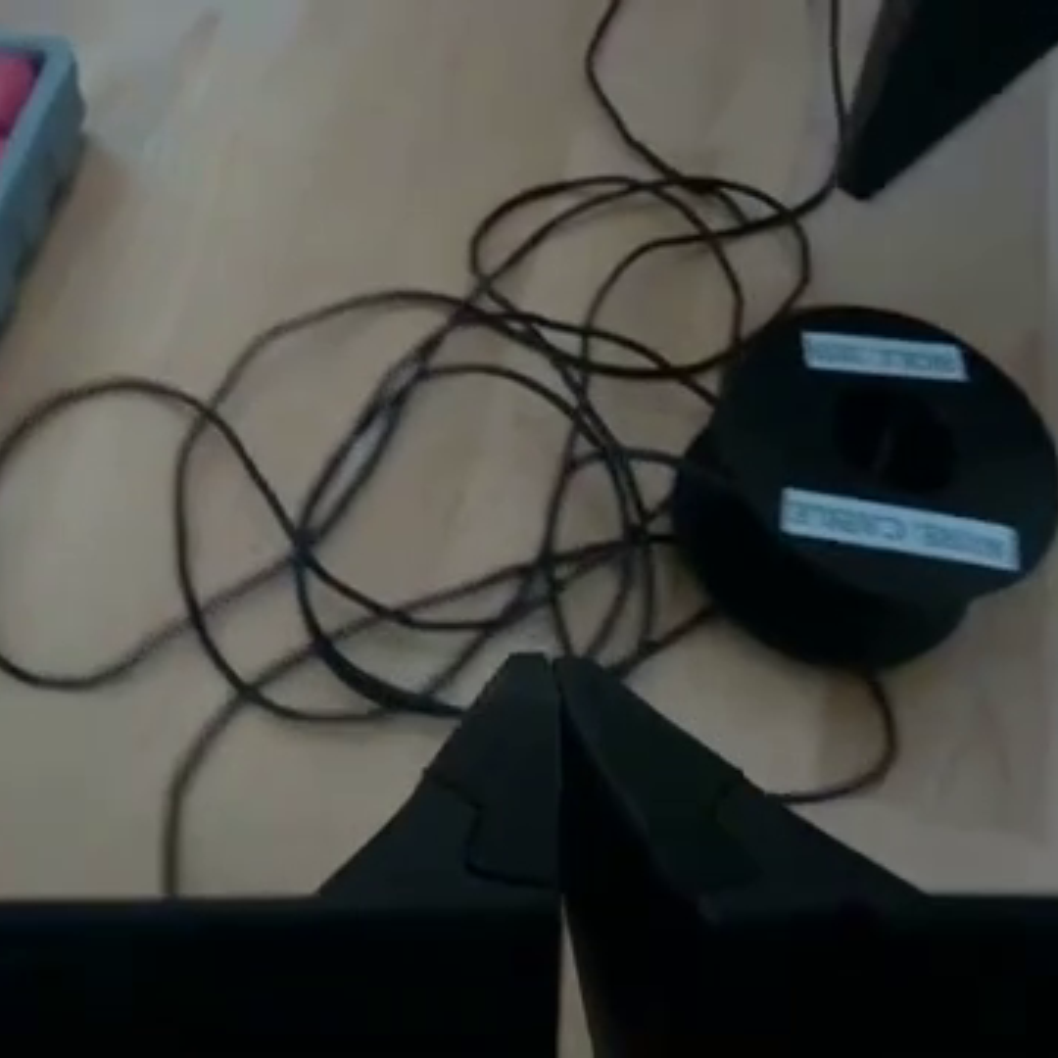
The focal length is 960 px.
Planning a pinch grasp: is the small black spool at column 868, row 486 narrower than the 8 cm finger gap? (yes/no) Yes
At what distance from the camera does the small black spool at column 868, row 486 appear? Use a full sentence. From the lens, the small black spool at column 868, row 486 is about 17.3 cm away.
